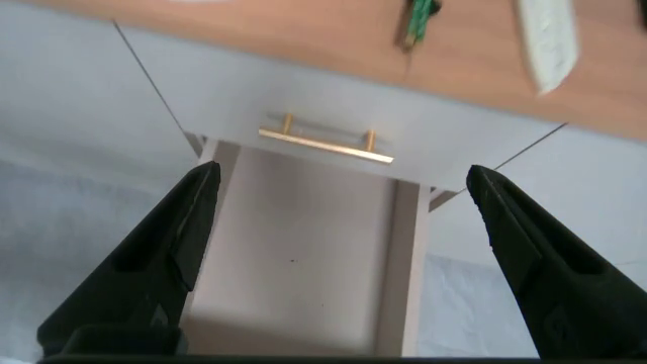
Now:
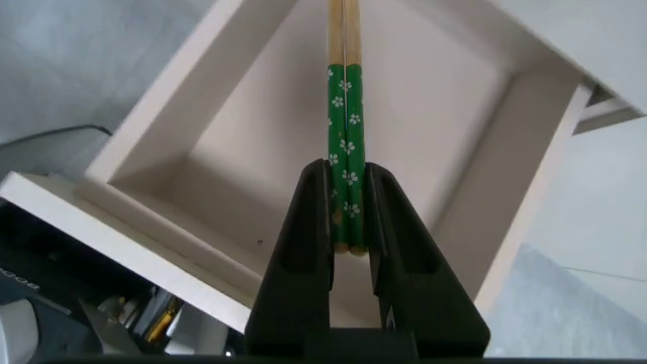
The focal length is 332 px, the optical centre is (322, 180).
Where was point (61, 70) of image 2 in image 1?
[68, 269]
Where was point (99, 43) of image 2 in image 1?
[94, 236]
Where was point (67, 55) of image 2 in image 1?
[71, 255]
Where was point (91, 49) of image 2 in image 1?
[89, 243]
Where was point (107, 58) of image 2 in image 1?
[103, 245]
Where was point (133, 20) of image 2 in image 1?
[116, 208]
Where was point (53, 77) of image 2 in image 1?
[63, 278]
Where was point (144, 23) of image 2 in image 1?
[125, 207]
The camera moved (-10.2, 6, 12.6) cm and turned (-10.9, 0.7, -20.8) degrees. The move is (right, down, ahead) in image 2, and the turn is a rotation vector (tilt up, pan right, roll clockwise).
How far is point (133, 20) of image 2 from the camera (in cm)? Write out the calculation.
Match in image 1: (116, 208)
Lens distortion: small
Without the rotation = (116, 208) rotated by (10.9, -0.7, 20.8) degrees = (121, 68)
Shift in y = 68 - 20 = 48 px
Pixels from centre = 68 - 180 = -112 px
Depth = (focal length · move down - pixels from centre · move ahead) / shift = (332 · 6 - (-112) · 12.6) / 48 = (1992 - (-1411.2)) / 48 = 3403.2 / 48 = 70.9 cm
